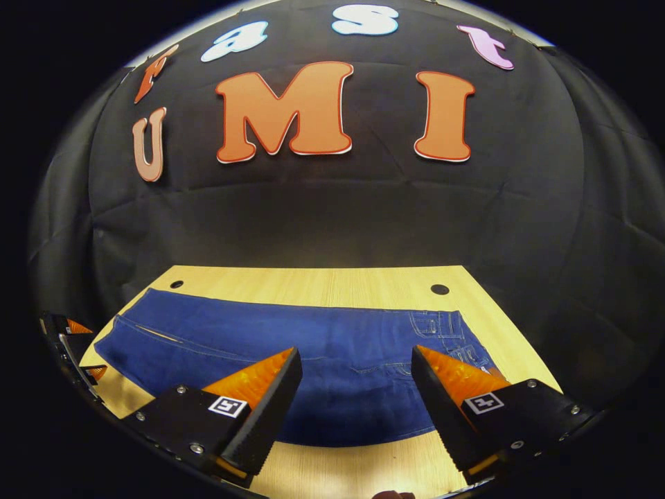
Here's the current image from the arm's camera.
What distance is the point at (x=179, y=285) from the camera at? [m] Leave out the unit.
0.690

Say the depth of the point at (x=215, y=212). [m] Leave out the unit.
0.686

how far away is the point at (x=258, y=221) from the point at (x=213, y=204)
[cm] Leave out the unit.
18.5

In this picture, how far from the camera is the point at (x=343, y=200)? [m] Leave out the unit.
0.610

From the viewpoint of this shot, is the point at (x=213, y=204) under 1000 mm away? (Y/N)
Y

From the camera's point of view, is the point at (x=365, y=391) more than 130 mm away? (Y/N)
Y

